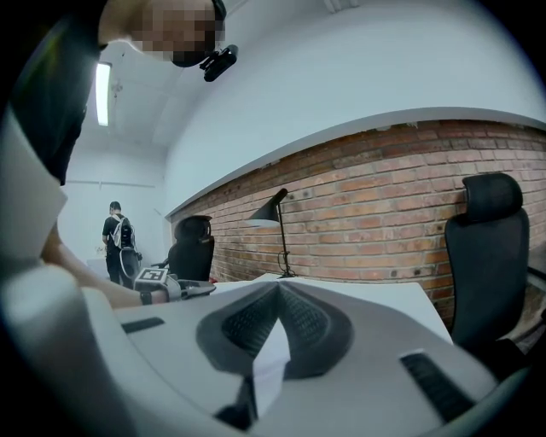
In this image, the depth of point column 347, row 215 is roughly 548 mm.
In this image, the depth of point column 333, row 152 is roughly 573 mm.
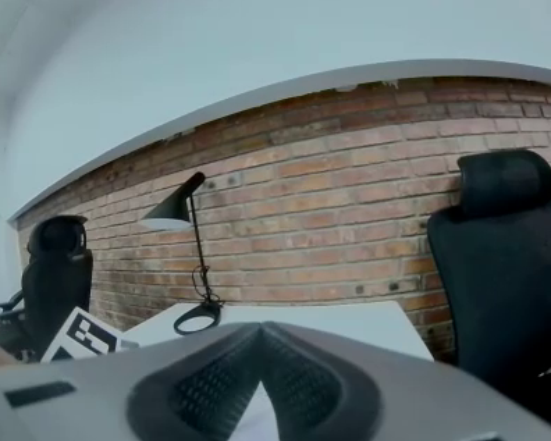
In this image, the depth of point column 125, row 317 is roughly 911 mm.
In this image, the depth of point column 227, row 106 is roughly 617 mm.
